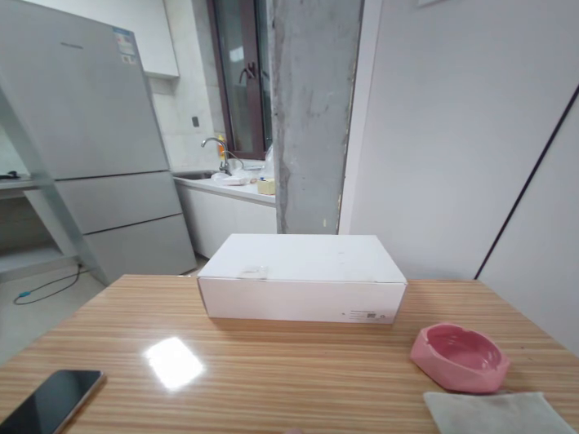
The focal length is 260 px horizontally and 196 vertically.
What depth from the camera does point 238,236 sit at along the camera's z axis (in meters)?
0.594

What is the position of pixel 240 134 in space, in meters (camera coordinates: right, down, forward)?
(-0.401, -0.867, 2.194)

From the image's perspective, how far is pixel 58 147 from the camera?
1133 mm

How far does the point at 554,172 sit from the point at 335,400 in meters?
0.608

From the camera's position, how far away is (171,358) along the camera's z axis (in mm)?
361

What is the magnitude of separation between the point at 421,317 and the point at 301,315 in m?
0.237

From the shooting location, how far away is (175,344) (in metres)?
0.388

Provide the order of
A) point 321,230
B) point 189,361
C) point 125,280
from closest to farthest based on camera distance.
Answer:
point 189,361, point 125,280, point 321,230

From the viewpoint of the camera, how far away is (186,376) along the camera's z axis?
0.328m

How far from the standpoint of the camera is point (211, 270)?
0.437m

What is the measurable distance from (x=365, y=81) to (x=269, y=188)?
1.880 feet

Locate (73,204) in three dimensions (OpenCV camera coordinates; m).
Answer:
(-1.054, -0.080, 1.257)

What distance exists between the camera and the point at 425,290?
0.570 meters

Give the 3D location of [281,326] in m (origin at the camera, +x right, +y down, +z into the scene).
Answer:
(-0.016, 0.265, 0.434)

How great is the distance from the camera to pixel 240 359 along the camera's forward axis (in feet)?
1.158

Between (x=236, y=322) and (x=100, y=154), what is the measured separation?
131.5 centimetres

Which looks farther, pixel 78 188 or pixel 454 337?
pixel 78 188

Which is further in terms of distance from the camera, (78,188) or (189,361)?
(78,188)

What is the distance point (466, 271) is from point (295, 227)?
1.685 feet

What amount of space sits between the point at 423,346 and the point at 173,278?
1.800ft

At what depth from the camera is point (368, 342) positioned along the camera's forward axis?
1.298 feet

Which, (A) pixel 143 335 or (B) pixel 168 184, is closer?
(A) pixel 143 335

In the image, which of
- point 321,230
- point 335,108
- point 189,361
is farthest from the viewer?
point 321,230
